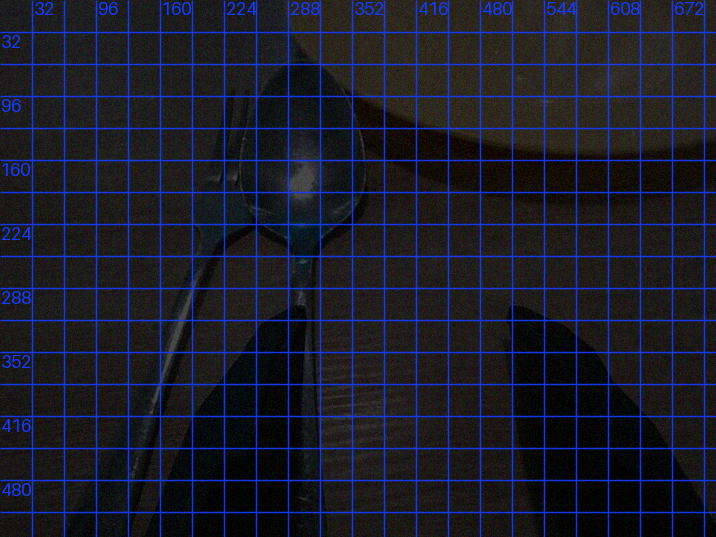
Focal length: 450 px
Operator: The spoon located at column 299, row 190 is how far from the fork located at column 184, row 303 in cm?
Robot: roughly 4.4 centimetres
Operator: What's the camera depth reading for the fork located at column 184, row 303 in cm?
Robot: roughly 11.2 centimetres
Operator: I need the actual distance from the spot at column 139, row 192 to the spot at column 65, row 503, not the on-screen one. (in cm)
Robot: roughly 8.5 centimetres
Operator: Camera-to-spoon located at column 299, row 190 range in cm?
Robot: roughly 13.0 centimetres
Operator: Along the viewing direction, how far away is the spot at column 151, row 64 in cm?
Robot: roughly 17.7 centimetres
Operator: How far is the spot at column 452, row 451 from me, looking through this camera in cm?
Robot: roughly 9.8 centimetres
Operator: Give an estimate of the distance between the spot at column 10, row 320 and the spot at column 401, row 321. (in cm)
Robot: roughly 10.2 centimetres
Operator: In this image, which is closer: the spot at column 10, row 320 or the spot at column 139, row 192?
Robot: the spot at column 10, row 320
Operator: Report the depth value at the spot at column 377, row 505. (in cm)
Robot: roughly 9.1 centimetres
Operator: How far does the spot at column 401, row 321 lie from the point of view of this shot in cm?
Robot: roughly 11.4 centimetres
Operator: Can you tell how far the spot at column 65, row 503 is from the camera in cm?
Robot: roughly 9.3 centimetres
